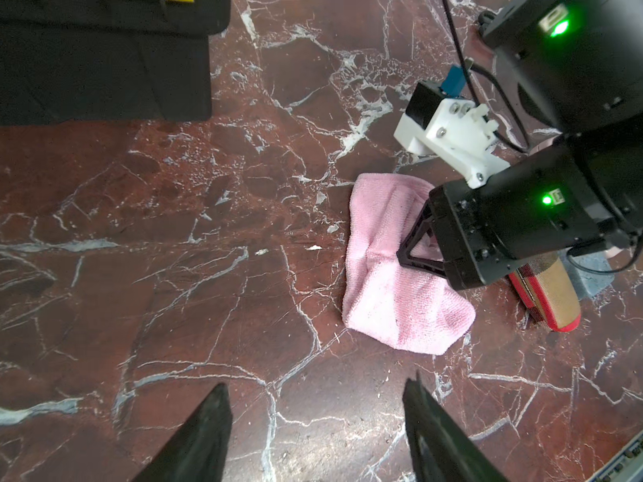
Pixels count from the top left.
<question>Please estimate how far the pink cloth at x=402, y=305 lies ahead of the gripper tips along its pointing axis. Reply in plain English.</question>
<answer>About 5.7 inches, forward only.</answer>
<question>Whether the pink cloth at x=402, y=305 is to the gripper's right.</question>
<answer>yes</answer>
